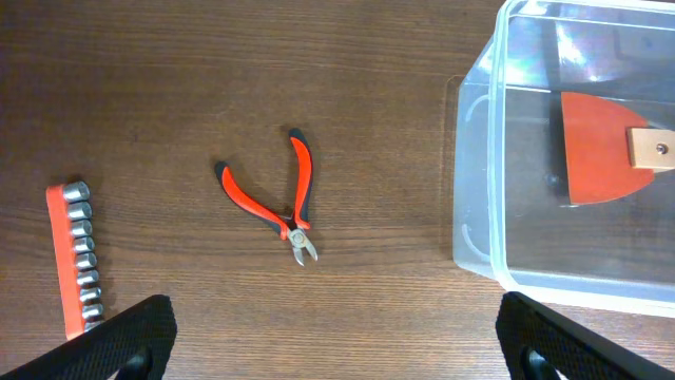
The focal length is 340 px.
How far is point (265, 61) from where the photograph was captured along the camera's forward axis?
305mm

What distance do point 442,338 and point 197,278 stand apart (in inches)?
7.87

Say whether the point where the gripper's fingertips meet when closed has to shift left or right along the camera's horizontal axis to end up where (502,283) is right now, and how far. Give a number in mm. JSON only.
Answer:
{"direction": "right", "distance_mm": 89}

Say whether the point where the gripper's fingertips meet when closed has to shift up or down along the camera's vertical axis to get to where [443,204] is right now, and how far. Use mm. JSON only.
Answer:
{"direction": "up", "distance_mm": 23}

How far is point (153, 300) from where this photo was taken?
88mm

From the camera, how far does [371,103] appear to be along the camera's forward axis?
11.84 inches

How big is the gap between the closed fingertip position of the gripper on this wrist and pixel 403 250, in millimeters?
193

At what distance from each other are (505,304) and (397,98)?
238 millimetres

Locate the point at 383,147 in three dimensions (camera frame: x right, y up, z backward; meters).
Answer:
(0.038, 0.037, -0.294)

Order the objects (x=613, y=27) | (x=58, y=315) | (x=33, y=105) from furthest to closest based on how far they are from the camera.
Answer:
(x=33, y=105) > (x=58, y=315) > (x=613, y=27)

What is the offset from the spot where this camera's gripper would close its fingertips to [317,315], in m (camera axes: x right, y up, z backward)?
(-0.016, -0.064, -0.175)

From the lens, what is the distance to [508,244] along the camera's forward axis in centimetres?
28.3

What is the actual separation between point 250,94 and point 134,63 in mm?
108

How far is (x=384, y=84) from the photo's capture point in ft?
0.998

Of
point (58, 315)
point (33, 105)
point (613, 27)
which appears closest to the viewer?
point (613, 27)

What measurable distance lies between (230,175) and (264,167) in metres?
0.028

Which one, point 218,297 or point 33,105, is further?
point 33,105

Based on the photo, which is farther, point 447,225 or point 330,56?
point 330,56

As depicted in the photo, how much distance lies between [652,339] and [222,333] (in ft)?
1.127

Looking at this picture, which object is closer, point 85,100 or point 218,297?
point 218,297

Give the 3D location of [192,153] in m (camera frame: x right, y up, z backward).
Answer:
(-0.124, 0.032, -0.289)

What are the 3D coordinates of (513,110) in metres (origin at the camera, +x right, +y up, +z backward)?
(0.154, 0.072, -0.302)

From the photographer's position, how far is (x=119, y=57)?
30.3 centimetres

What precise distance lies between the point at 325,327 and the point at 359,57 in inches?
9.16

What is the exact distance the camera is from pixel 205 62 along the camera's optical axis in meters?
0.304

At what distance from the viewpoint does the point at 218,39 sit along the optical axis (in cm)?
30.8

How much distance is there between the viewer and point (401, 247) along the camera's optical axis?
0.280 metres
